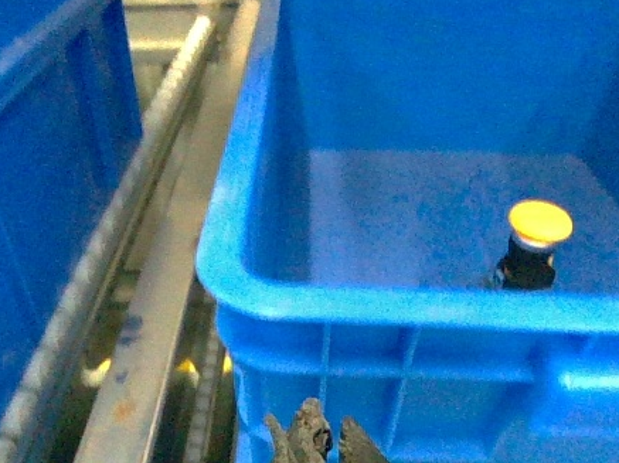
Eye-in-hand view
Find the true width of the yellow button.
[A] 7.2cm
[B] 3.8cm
[B]
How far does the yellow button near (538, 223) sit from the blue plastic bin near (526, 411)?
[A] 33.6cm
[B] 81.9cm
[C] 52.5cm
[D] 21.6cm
[D]
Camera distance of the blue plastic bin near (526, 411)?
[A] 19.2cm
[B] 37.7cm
[A]
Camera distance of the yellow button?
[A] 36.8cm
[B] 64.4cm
[A]
